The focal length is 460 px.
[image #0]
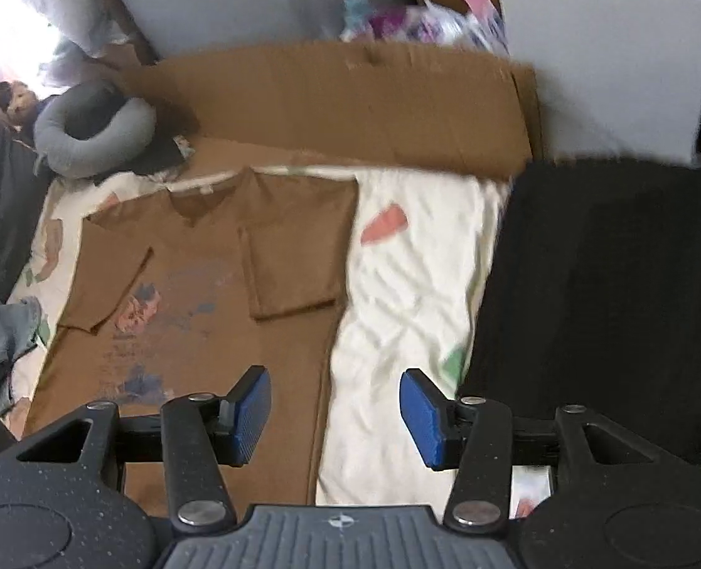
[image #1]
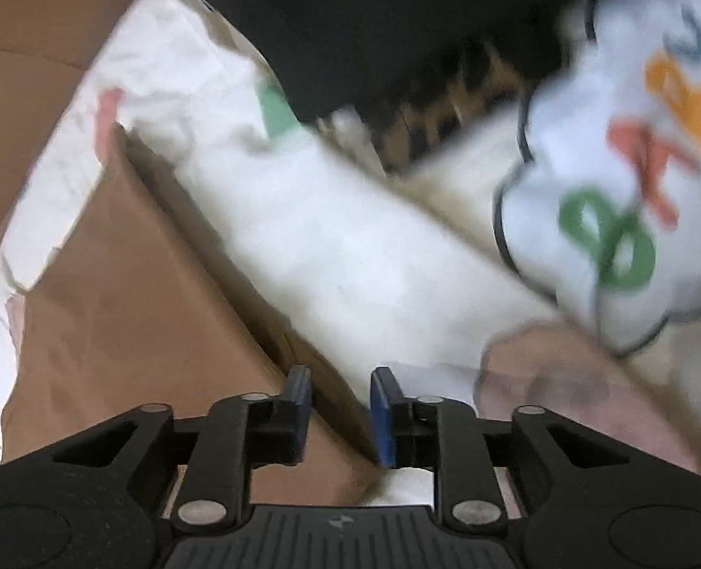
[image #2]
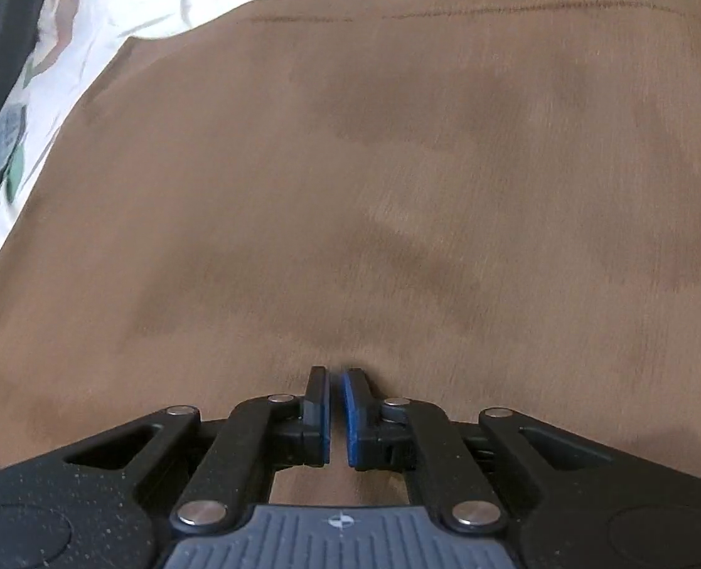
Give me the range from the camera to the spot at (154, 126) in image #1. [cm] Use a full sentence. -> The spot at (154, 126) in image #1 has a depth from the camera of 30.2 cm.
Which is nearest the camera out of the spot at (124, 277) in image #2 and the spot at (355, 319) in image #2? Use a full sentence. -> Of the spot at (124, 277) in image #2 and the spot at (355, 319) in image #2, the camera is closer to the spot at (355, 319) in image #2.
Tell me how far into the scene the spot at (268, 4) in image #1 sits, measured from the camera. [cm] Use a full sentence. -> The photo places the spot at (268, 4) in image #1 at a depth of 16.3 cm.
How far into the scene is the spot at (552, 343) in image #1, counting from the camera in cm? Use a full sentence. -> The distance from the camera to the spot at (552, 343) in image #1 is 15.7 cm.
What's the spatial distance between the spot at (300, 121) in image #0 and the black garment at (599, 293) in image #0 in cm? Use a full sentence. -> Measured point to point, the spot at (300, 121) in image #0 and the black garment at (599, 293) in image #0 are 56.5 cm apart.
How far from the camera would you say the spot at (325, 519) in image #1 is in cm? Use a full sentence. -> Looking through the camera, the spot at (325, 519) in image #1 is about 5.6 cm away.
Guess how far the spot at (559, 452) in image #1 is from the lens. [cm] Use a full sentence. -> From where the picture was taken, the spot at (559, 452) in image #1 is about 6.9 cm away.
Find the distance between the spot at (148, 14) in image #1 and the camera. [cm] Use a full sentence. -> The spot at (148, 14) in image #1 sits 32.2 cm from the camera.
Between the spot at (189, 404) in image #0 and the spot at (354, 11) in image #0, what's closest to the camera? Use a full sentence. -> Of the spot at (189, 404) in image #0 and the spot at (354, 11) in image #0, nearest the camera position is the spot at (189, 404) in image #0.
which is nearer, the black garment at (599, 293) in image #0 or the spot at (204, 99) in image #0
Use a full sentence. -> Of the black garment at (599, 293) in image #0 and the spot at (204, 99) in image #0, the shallower in depth is the black garment at (599, 293) in image #0.
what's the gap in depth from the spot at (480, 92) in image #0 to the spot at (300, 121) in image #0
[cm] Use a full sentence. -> The difference in camera distance, the spot at (300, 121) in image #0 minus the spot at (480, 92) in image #0, is 28.1 cm.
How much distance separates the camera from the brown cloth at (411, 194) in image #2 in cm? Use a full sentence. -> The distance between the lens and the brown cloth at (411, 194) in image #2 is 16.5 cm.
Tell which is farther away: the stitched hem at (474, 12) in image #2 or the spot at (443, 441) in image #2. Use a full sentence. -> Between the stitched hem at (474, 12) in image #2 and the spot at (443, 441) in image #2, the greater distance from the camera belongs to the stitched hem at (474, 12) in image #2.
